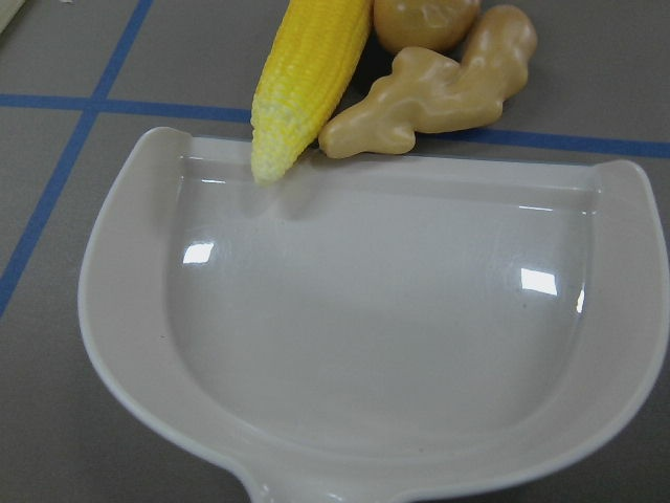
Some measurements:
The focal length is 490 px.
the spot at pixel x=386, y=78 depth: 25.3 centimetres
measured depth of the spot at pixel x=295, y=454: 19.4 centimetres
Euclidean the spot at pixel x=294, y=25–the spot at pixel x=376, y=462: 21.1 centimetres
